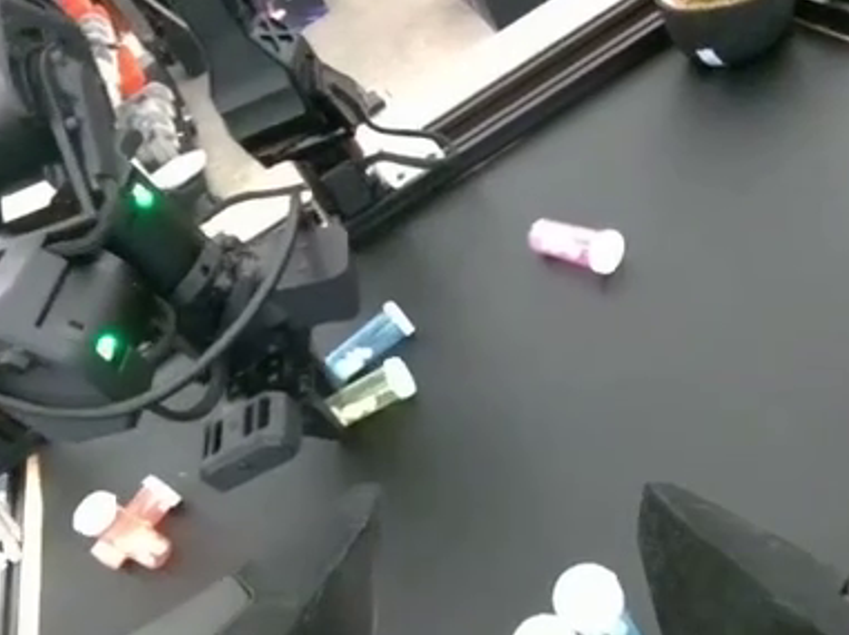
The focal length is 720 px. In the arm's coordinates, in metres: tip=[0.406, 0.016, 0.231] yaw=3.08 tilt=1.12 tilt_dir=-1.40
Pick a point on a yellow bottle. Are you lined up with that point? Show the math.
Yellow bottle: pixel (373, 388)
Going straight down, the gripper lands: below the picture
Gap right in the picture ≈ -0.160 m
Gap up in the picture ≈ 0.248 m
Picture right, in the arm's axes = (cos(yaw), sin(yaw)) = (cos(3.08), sin(3.08)) = (-0.998, 0.062)
Picture up, in the arm's axes = (-sin(yaw), cos(yaw)) = (-0.062, -0.998)
Move = gap right × picture right + gap up × picture up = -0.160 × (-0.998, 0.062) + 0.248 × (-0.062, -0.998) = (0.144, -0.257) m
Goal = tip + move = (0.406, 0.016) + (0.144, -0.257) = (0.550, -0.241) m
Length of the move = √(0.144² + (-0.257)²) = 0.295 m
Lined up (within 0.02 m)? 0.295 ≥ 0.02, so no
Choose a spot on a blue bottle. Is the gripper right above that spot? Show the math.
Blue bottle: pixel (366, 342)
Going straight down, the gripper lands: below the picture
Gap right in the picture ≈ -0.168 m
Gap up in the picture ≈ 0.293 m
Picture right, in the arm's axes = (cos(yaw), sin(yaw)) = (cos(3.08), sin(3.08)) = (-0.998, 0.062)
Picture up, in the arm's axes = (-sin(yaw), cos(yaw)) = (-0.062, -0.998)
Move = gap right × picture right + gap up × picture up = -0.168 × (-0.998, 0.062) + 0.293 × (-0.062, -0.998) = (0.149, -0.303) m
Goal = tip + move = (0.406, 0.016) + (0.149, -0.303) = (0.555, -0.287) m
Length of the move = √(0.149² + (-0.303)²) = 0.338 m
Lined up (within 0.02 m)? 0.338 ≥ 0.02, so no
